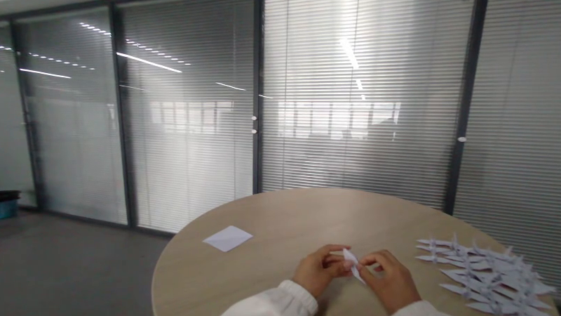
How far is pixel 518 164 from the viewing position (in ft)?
3.092

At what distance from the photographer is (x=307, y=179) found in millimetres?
1395

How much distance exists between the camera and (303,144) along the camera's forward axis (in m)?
1.315

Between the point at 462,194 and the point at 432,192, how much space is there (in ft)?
0.448

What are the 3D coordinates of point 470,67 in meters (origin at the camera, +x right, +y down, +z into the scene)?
(0.906, -0.572, 0.924)

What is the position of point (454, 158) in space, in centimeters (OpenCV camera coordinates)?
(87.3, 0.3, 101.8)

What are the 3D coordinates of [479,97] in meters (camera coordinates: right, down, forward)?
(0.952, -0.383, 0.933)

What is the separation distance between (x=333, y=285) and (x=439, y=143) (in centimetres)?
104.8

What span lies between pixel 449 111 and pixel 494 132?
251 millimetres

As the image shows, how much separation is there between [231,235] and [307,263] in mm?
303

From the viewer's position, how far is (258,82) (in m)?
1.309

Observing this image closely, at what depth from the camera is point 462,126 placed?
38.44 inches

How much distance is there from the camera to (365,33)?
3.706 feet

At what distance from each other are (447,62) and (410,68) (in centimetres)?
17.4

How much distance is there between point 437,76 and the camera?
100.3 centimetres

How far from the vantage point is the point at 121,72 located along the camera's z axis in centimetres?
178.3

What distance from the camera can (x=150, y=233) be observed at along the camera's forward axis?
7.361 ft

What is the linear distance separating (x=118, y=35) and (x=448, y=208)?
8.658 feet
